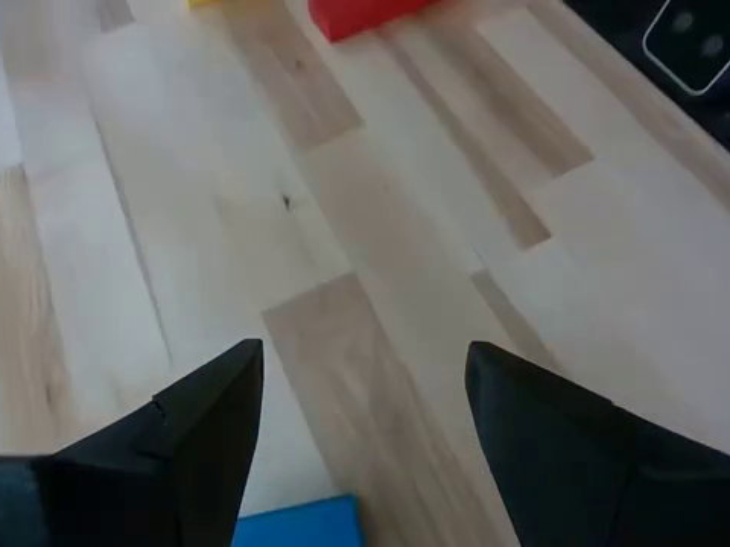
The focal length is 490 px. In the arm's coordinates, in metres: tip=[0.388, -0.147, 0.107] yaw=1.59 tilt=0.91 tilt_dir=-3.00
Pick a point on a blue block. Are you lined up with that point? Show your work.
Blue block: at (298, 523)
Where the gripper would land if lowered vertically: (387, 455)
Error right in the image ≈ -0.030 m
Error up in the image ≈ -0.025 m
Image right, in the arm's axes = (cos(yaw), sin(yaw)) = (cos(1.59), sin(1.59)) = (-0.019, 1.000)
Image up, in the arm's axes = (-sin(yaw), cos(yaw)) = (-1.000, -0.019)
Move = error right × image right + error up × image up = -0.030 × (-0.019, 1.000) + (-0.025) × (-1.000, -0.019) = (0.026, -0.030) m
Target = tip + move = (0.388, -0.147) + (0.026, -0.030) = (0.414, -0.177) m
Length of the move = √(0.026² + (-0.030)²) = 0.040 m
Lined up (within 0.02 m)? 0.040 ≥ 0.02, so no
